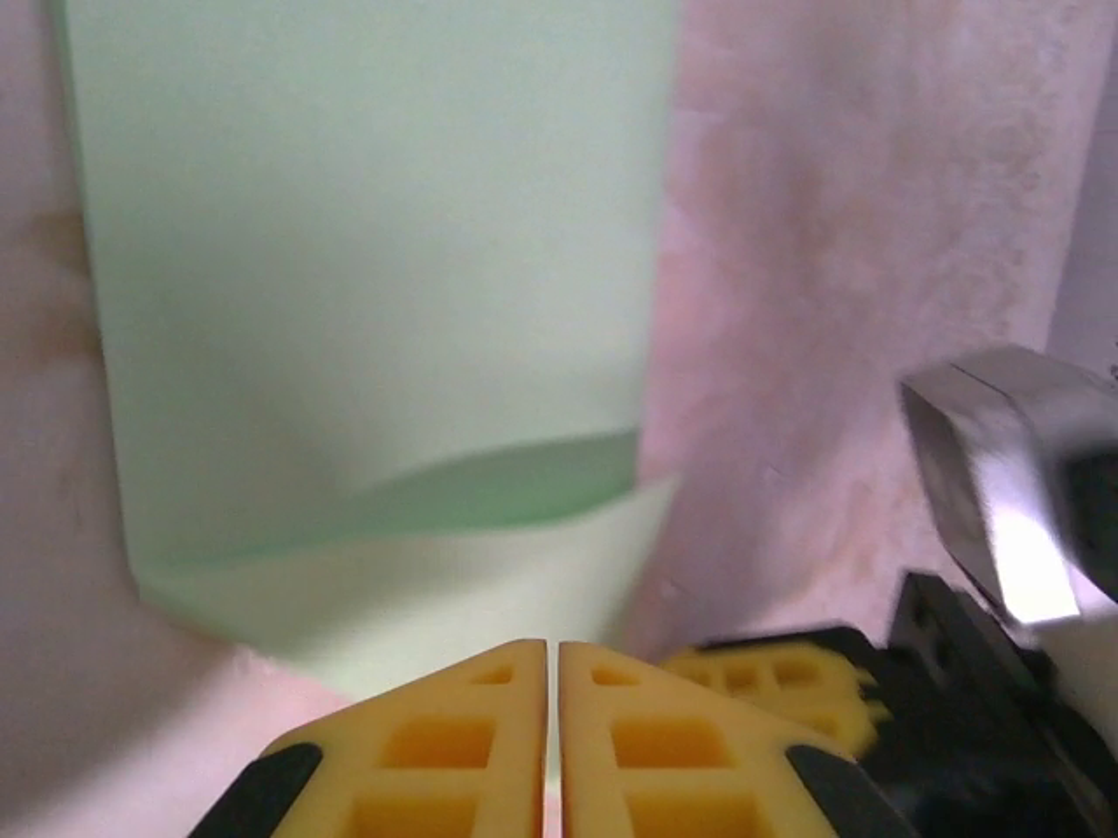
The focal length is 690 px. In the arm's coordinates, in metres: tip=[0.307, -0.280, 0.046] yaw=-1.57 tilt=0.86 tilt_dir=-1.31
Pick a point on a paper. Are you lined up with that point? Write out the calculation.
Paper: at (371, 217)
Where the gripper would land if lowered vertically: (414, 599)
Gap right in the image ≈ -0.005 m
Gap up in the image ≈ 0.060 m
Image right, in the arm's axes = (cos(yaw), sin(yaw)) = (cos(-1.57), sin(-1.57)) = (0.001, -1.000)
Image up, in the arm's axes = (-sin(yaw), cos(yaw)) = (1.000, 0.001)
Move = gap right * image right + gap up * image up = -0.005 * (0.001, -1.000) + 0.060 * (1.000, 0.001) = (0.060, 0.005) m
Goal = tip + move = (0.307, -0.280) + (0.060, 0.005) = (0.367, -0.275) m
Length of the move = sqrt(0.060^2 + 0.005^2) = 0.060 m
Lined up (within 0.02 m)? 0.060 >= 0.02, so no
